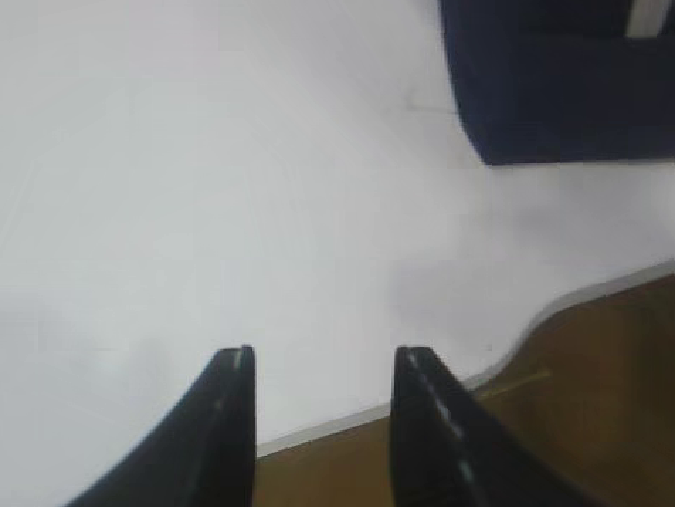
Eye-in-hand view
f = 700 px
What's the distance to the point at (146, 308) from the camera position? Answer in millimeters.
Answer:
Around 364 mm.
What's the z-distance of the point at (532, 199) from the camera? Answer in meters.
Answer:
Around 0.377 m.
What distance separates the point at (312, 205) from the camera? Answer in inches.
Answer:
Around 15.4 in.
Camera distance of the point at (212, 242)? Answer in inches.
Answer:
Around 15.1 in.
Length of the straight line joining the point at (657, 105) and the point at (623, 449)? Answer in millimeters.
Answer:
Around 792 mm.
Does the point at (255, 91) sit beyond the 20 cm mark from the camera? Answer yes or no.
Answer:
Yes.
